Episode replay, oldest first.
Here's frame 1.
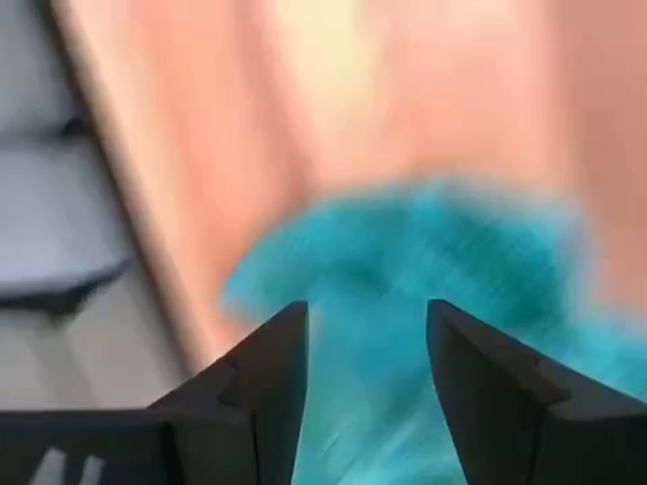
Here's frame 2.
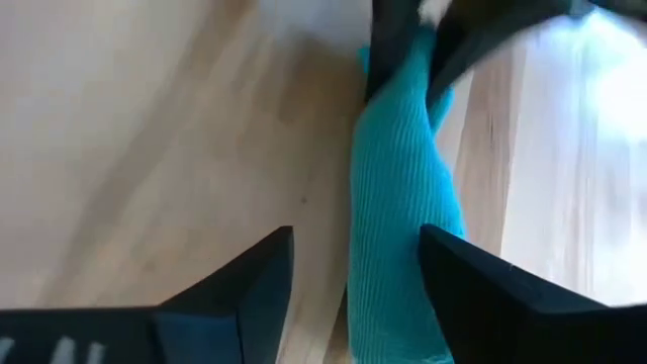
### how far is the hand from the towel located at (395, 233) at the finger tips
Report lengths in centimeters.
1.4

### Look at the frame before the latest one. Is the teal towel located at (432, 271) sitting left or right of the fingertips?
right

